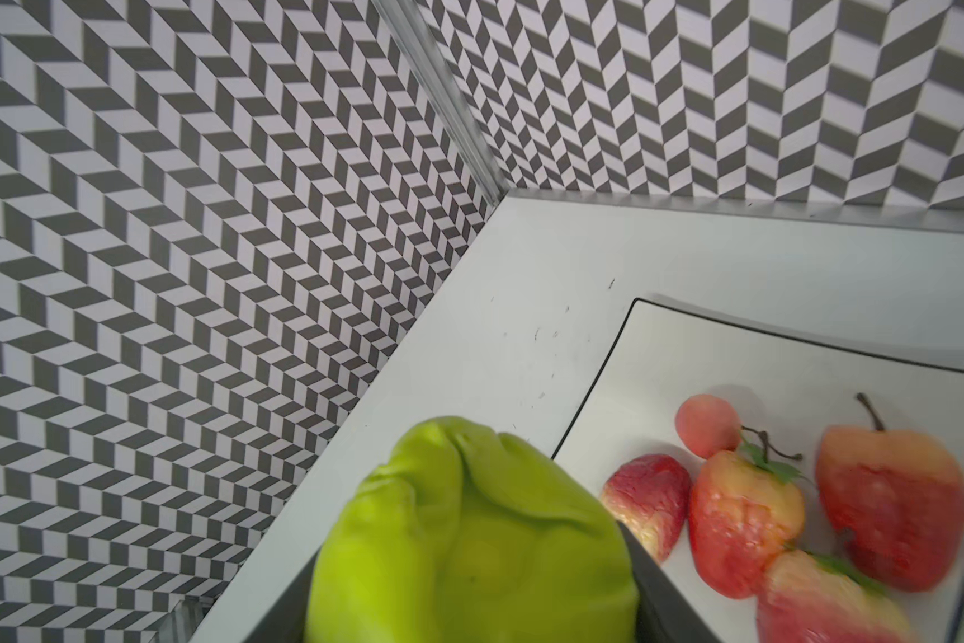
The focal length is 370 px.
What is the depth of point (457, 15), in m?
0.407
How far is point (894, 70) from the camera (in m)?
0.238
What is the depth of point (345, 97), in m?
0.464
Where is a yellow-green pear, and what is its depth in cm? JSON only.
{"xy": [471, 543], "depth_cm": 6.8}
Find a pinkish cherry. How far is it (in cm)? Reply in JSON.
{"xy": [707, 423], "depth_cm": 26.0}
